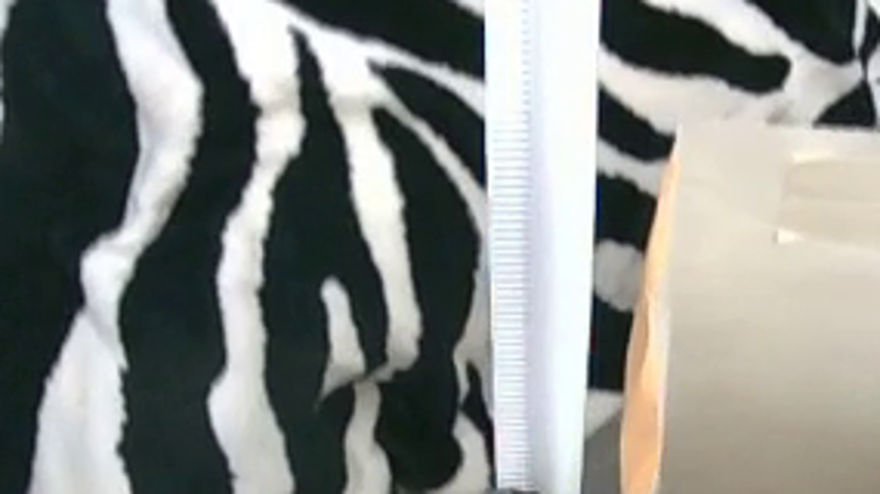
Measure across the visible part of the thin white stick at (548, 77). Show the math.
Actual size ≈ 1.1 cm
Opposite edges: (486, 77), (597, 77)
Size in pixels = 597 - 486 = 111 px
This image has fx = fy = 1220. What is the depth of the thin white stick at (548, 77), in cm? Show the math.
Distance = focal length × actual size / size in pixels = 1220 × 1.1 / 111 = 12.1 cm
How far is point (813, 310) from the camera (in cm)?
38.1
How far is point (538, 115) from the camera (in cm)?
12.1
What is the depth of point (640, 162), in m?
0.513
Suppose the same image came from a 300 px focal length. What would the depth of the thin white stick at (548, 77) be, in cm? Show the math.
Distance = focal length × actual size / size in pixels = 300 × 1.1 / 111 = 3.0 cm
